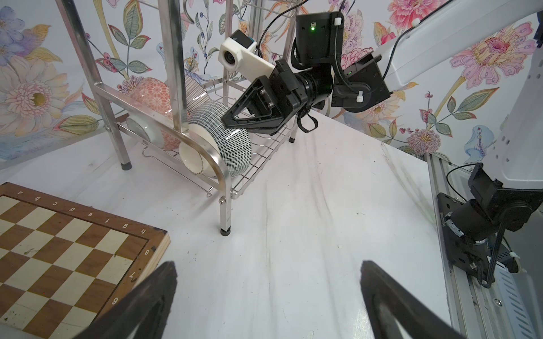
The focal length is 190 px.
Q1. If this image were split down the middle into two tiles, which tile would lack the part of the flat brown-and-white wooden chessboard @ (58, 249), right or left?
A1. right

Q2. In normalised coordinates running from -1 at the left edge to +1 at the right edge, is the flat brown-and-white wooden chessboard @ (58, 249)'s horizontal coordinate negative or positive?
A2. negative

